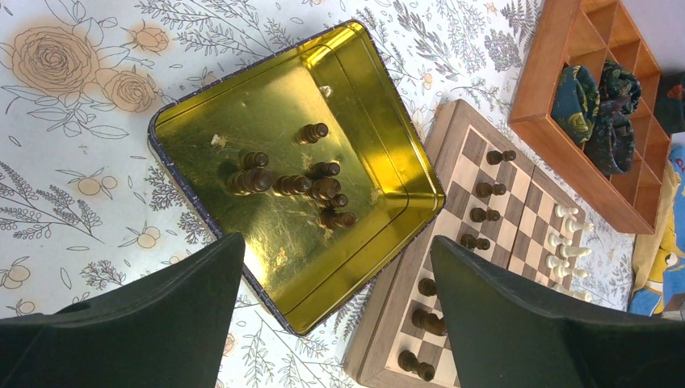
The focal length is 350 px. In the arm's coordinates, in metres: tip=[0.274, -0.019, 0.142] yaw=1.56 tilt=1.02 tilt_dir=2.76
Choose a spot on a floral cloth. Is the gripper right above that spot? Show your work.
Floral cloth: pixel (103, 58)
Going straight down, the gripper lands at: (252, 229)
Offset right in the picture ~ -0.097 m
Offset up in the picture ~ 0.110 m
Picture right, in the arm's axes = (cos(yaw), sin(yaw)) = (cos(1.56), sin(1.56)) = (0.011, 1.000)
Picture up, in the arm's axes = (-sin(yaw), cos(yaw)) = (-1.000, 0.011)
Move = offset right * picture right + offset up * picture up = -0.097 * (0.011, 1.000) + 0.110 * (-1.000, 0.011) = (-0.111, -0.096) m
New position = tip + move = (0.274, -0.019) + (-0.111, -0.096) = (0.163, -0.115) m
Distance to move = sqrt((-0.111)**2 + (-0.096)**2) = 0.147 m
Lined up (within 0.02 m)? 0.147 >= 0.02, so no
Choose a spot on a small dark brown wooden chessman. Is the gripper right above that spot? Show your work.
Small dark brown wooden chessman: pixel (495, 157)
Going straight down, the gripper lands at: (252, 229)
Offset right in the picture ~ 0.247 m
Offset up in the picture ~ 0.073 m
Picture right, in the arm's axes = (cos(yaw), sin(yaw)) = (cos(1.56), sin(1.56)) = (0.011, 1.000)
Picture up, in the arm's axes = (-sin(yaw), cos(yaw)) = (-1.000, 0.011)
Move = offset right * picture right + offset up * picture up = 0.247 * (0.011, 1.000) + 0.073 * (-1.000, 0.011) = (-0.070, 0.248) m
New position = tip + move = (0.274, -0.019) + (-0.070, 0.248) = (0.204, 0.229) m
Distance to move = sqrt((-0.070)**2 + 0.248**2) = 0.258 m
Lined up (within 0.02 m)? 0.258 >= 0.02, so no
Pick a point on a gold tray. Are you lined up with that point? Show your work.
Gold tray: pixel (321, 82)
Going straight down, the gripper lands at: (252, 229)
Offset right in the picture ~ 0.056 m
Offset up in the picture ~ 0.123 m
Picture right, in the arm's axes = (cos(yaw), sin(yaw)) = (cos(1.56), sin(1.56)) = (0.011, 1.000)
Picture up, in the arm's axes = (-sin(yaw), cos(yaw)) = (-1.000, 0.011)
Move = offset right * picture right + offset up * picture up = 0.056 * (0.011, 1.000) + 0.123 * (-1.000, 0.011) = (-0.122, 0.057) m
New position = tip + move = (0.274, -0.019) + (-0.122, 0.057) = (0.152, 0.038) m
Distance to move = sqrt((-0.122)**2 + 0.057**2) = 0.135 m
Lined up (within 0.02 m)? 0.135 >= 0.02, so no
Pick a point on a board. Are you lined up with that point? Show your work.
Board: pixel (464, 137)
Going straight down, the gripper lands at: (252, 229)
Offset right in the picture ~ 0.211 m
Offset up in the picture ~ 0.090 m
Picture right, in the arm's axes = (cos(yaw), sin(yaw)) = (cos(1.56), sin(1.56)) = (0.011, 1.000)
Picture up, in the arm's axes = (-sin(yaw), cos(yaw)) = (-1.000, 0.011)
Move = offset right * picture right + offset up * picture up = 0.211 * (0.011, 1.000) + 0.090 * (-1.000, 0.011) = (-0.088, 0.212) m
New position = tip + move = (0.274, -0.019) + (-0.088, 0.212) = (0.186, 0.193) m
Distance to move = sqrt((-0.088)**2 + 0.212**2) = 0.230 m
Lined up (within 0.02 m)? 0.230 >= 0.02, so no
